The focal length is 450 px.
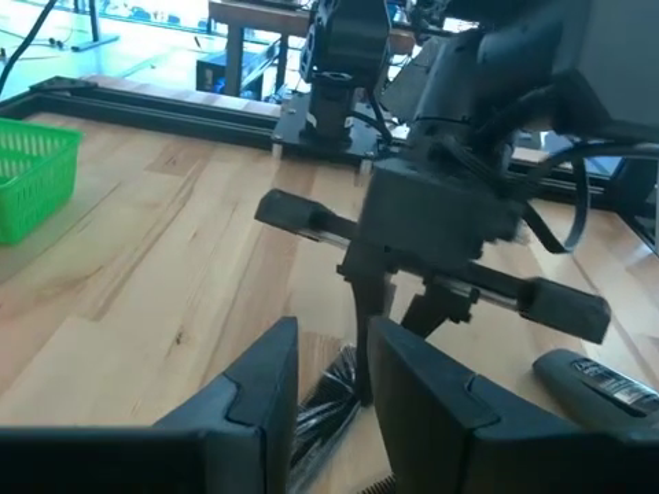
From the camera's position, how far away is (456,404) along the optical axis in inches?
2.56

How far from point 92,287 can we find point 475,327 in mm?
275

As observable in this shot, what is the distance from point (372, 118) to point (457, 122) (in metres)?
0.370

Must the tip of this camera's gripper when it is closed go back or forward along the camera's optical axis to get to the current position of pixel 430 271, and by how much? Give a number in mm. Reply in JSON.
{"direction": "forward", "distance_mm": 118}

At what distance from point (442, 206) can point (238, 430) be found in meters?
0.144

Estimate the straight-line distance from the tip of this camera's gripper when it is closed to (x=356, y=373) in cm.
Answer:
16.1

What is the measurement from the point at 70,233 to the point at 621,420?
388 mm

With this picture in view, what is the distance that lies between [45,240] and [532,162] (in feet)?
1.813

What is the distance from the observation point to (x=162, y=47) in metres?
3.707

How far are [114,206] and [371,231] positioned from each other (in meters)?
0.286

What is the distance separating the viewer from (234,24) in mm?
1615

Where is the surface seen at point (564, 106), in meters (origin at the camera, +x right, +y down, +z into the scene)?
(0.087, -0.052, 0.170)

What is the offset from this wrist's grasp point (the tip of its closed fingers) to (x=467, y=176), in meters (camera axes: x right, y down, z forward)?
(0.063, -0.054, 0.107)

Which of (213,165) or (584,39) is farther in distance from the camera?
(213,165)

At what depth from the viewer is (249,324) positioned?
0.295 metres

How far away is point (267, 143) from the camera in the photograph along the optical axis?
0.543m

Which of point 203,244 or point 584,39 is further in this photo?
point 203,244

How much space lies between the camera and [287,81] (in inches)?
106.53

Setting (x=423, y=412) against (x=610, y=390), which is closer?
(x=423, y=412)

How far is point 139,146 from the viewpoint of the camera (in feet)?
1.638

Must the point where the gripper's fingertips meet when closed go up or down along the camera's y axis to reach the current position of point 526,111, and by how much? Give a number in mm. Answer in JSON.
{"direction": "up", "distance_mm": 76}

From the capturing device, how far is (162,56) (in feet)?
11.308

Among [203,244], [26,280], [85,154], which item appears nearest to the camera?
[26,280]

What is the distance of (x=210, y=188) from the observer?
1.451 ft

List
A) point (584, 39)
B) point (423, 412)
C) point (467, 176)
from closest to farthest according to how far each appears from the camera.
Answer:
point (423, 412) < point (584, 39) < point (467, 176)

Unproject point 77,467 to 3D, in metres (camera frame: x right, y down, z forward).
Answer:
(-0.020, 0.017, 0.033)

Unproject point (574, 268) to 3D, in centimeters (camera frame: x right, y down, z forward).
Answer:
(22.8, 2.0, 43.0)
